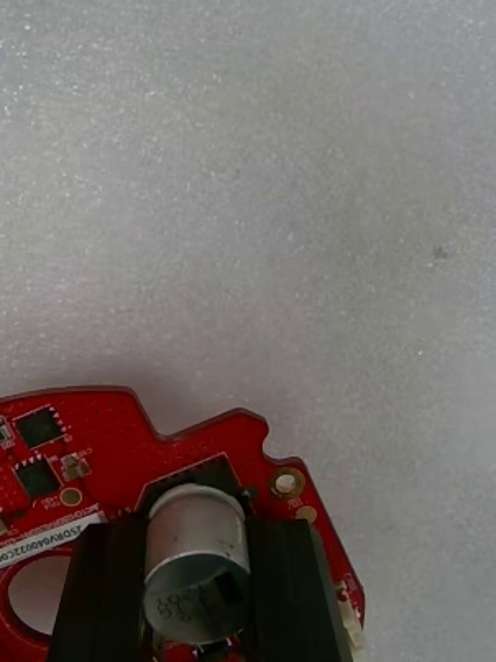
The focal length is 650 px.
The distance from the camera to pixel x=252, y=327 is 11.8 cm.
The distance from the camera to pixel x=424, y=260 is 11.7 cm.
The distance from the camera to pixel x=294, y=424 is 13.0 cm.
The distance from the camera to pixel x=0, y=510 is 11.0 cm.
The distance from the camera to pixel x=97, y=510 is 11.2 cm.
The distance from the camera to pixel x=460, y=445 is 13.9 cm.
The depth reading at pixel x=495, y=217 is 11.5 cm.
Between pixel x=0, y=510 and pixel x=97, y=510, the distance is 1.6 cm.
